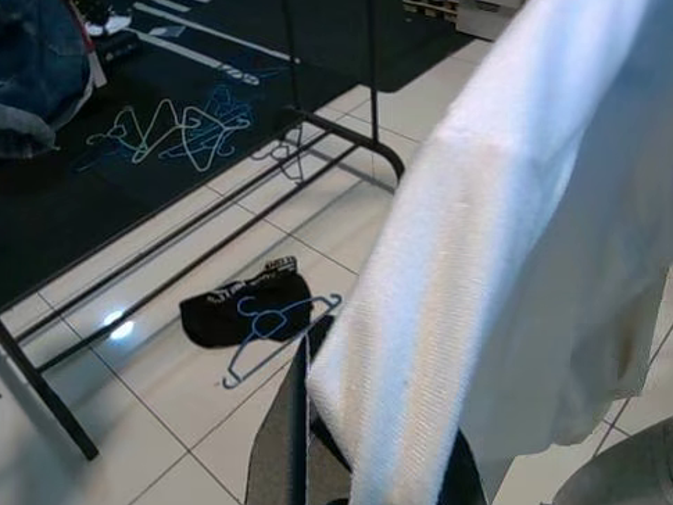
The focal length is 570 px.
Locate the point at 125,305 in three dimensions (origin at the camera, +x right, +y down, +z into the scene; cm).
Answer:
(-47.4, 12.0, 122.9)

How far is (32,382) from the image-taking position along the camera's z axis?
94.4cm

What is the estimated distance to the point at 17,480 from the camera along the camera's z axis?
0.96 meters

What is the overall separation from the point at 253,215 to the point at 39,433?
709 mm

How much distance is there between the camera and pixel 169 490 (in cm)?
94.9

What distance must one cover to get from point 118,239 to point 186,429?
1.847ft

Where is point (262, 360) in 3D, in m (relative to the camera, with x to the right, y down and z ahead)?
(-0.151, 0.219, 1.133)

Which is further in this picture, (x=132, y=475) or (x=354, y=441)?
(x=132, y=475)

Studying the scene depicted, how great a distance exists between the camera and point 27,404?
1069mm

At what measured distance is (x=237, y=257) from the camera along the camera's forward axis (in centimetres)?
134.7

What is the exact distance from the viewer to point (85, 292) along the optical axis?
3.928 feet

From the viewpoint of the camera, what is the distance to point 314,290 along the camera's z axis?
1.27 metres

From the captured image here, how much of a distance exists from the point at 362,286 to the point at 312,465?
24 millimetres

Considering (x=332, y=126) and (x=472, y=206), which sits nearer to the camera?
(x=472, y=206)

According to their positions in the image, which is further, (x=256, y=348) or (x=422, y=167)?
(x=256, y=348)

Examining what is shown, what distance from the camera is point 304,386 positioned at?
0.08 meters

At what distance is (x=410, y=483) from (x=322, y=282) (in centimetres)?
122.9
